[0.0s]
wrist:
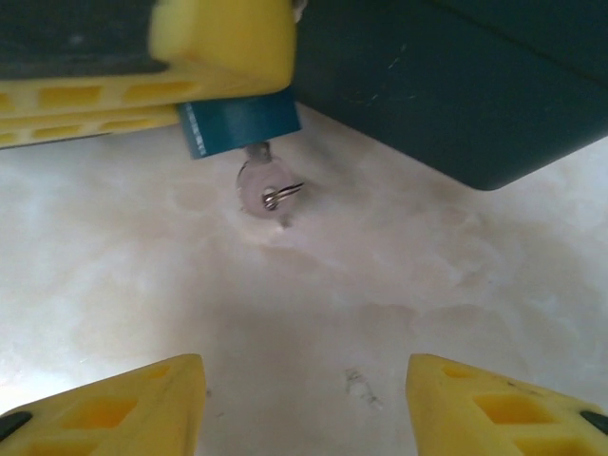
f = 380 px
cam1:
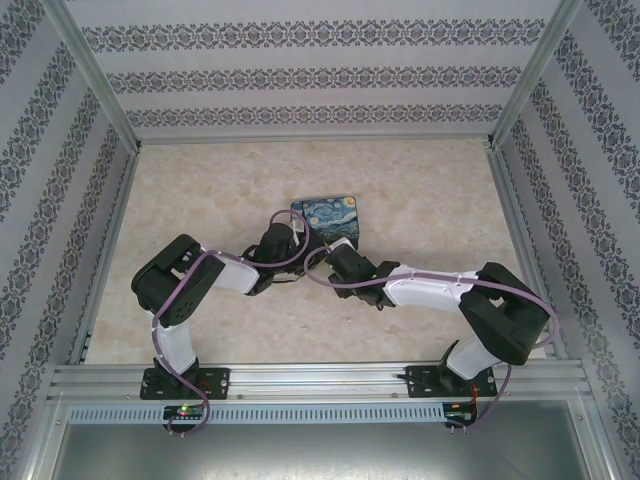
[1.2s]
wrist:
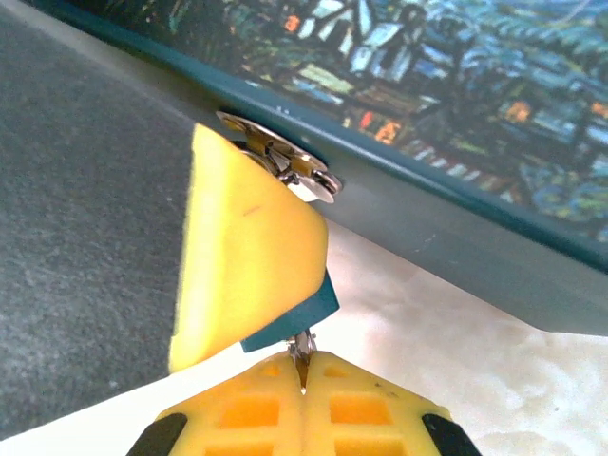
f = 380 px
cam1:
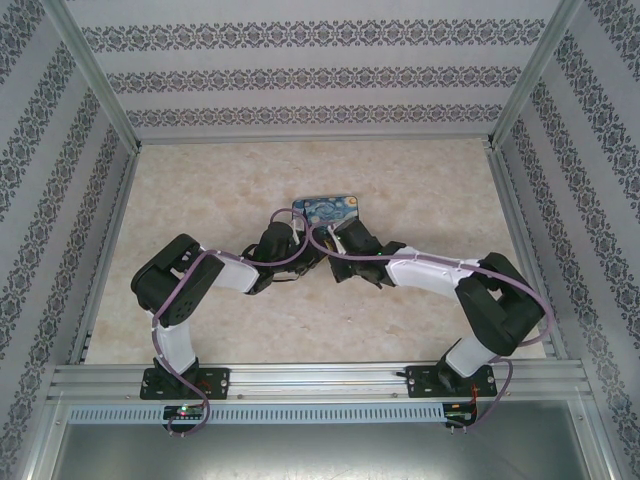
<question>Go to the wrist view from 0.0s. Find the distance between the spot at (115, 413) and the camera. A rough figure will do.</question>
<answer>7 cm.</answer>
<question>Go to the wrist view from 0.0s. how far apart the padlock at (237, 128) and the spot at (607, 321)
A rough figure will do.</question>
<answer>15 cm.</answer>
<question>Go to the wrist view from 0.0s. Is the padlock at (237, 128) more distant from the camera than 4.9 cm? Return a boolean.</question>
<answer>True</answer>
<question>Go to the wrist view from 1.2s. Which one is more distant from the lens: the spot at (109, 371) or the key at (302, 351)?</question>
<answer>The key at (302, 351).</answer>
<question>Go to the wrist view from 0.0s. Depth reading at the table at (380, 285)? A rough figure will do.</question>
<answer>13 cm.</answer>
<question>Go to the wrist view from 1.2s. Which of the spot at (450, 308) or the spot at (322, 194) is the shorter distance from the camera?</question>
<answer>The spot at (322, 194).</answer>
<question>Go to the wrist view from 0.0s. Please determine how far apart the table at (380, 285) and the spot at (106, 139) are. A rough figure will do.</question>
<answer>10 cm.</answer>
